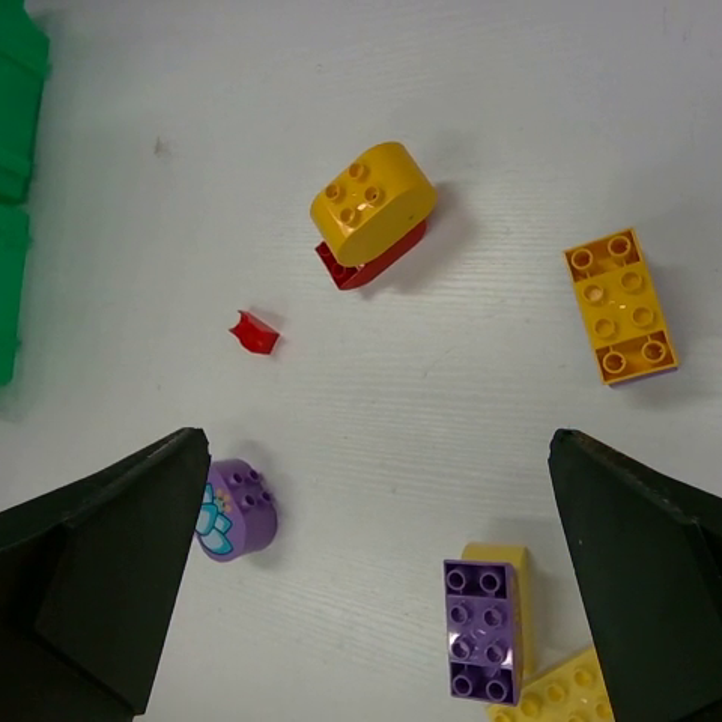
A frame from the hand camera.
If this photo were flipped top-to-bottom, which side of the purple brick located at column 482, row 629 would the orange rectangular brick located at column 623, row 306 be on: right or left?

Right

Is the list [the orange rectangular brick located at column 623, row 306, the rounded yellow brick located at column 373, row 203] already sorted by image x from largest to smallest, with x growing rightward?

Yes

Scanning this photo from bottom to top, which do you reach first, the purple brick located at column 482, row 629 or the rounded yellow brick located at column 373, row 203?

The purple brick

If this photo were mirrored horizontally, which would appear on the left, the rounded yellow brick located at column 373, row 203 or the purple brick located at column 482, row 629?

The purple brick

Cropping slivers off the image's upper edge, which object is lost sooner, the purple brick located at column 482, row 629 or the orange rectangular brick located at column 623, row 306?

The orange rectangular brick

